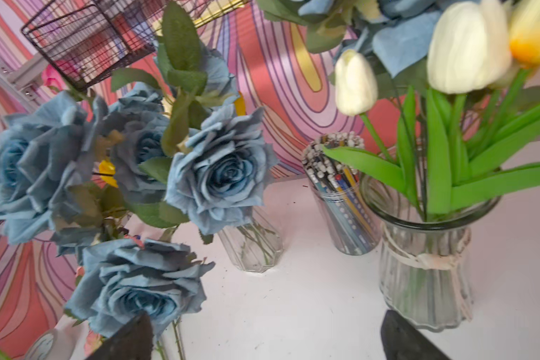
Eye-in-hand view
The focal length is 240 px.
the pencil jar at pixel [354, 226] vs the cream ribbon at pixel [427, 261] gripper proximity = cream ribbon
